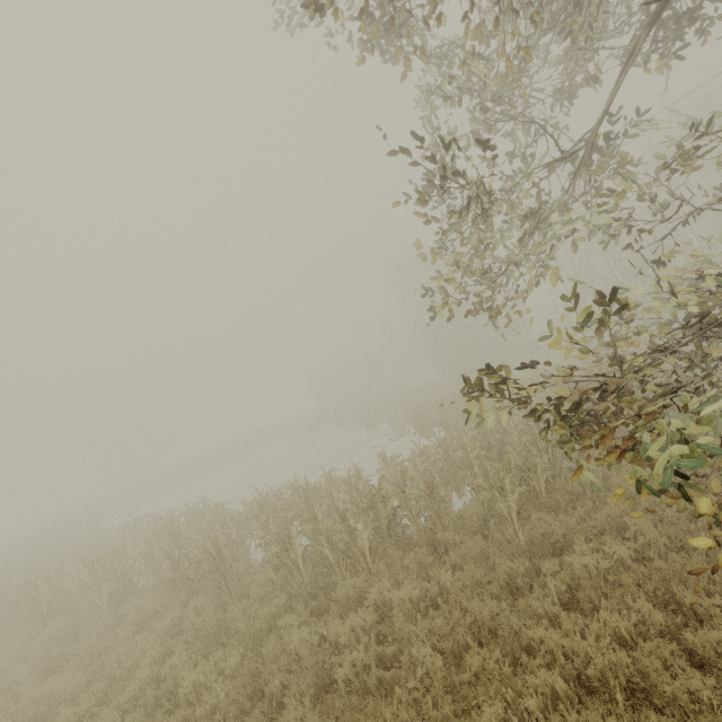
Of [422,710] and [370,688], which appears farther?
[370,688]

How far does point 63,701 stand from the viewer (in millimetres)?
7383

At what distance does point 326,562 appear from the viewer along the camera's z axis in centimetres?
859

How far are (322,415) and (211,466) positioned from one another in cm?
1333

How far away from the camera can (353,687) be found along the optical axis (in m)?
5.30

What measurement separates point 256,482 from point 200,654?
60.8 ft

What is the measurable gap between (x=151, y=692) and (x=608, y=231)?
1047 centimetres

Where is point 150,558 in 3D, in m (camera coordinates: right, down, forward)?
(-6.22, 5.85, 10.66)

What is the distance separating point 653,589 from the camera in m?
4.78

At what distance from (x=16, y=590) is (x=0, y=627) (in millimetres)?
1239

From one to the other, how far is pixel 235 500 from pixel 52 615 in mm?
11035

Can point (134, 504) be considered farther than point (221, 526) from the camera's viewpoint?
Yes

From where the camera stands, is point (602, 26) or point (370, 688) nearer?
point (370, 688)

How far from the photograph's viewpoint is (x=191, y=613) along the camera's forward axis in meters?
8.66

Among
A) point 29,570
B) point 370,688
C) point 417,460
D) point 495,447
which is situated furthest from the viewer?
point 29,570

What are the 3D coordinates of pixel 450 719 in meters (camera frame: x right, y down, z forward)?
(1.09, 4.37, 4.41)

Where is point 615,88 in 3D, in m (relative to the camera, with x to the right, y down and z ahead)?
(3.26, -3.49, 4.62)

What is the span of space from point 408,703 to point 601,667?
2.38m

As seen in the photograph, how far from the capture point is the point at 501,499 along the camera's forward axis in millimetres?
6809

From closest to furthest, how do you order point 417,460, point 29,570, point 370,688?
1. point 370,688
2. point 417,460
3. point 29,570

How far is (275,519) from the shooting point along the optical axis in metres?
10.1

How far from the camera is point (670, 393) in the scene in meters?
3.59
